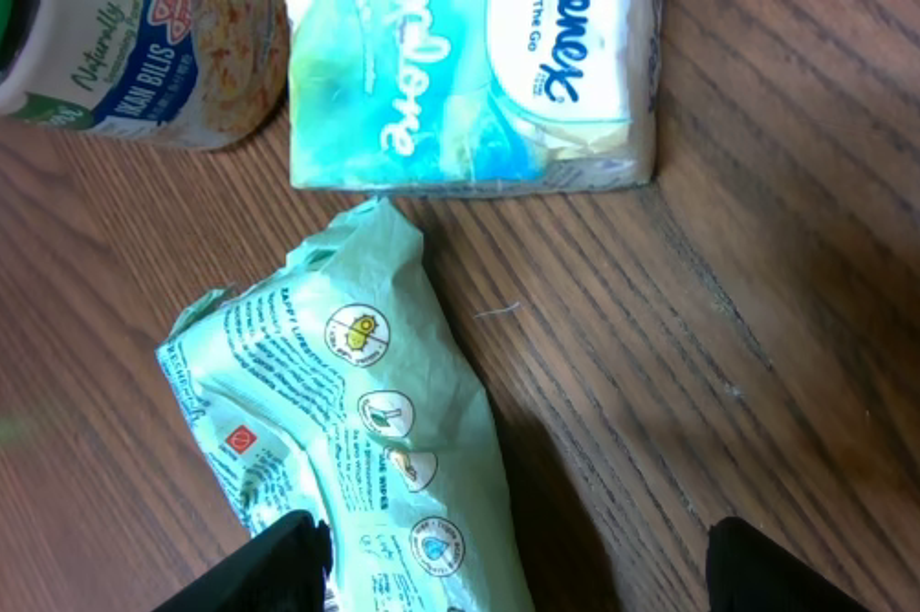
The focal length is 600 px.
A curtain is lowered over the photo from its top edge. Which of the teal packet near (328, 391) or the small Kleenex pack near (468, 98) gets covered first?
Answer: the small Kleenex pack
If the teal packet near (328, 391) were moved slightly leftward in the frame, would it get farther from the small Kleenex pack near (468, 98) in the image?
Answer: yes
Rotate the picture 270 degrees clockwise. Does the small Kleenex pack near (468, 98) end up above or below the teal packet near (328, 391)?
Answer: above
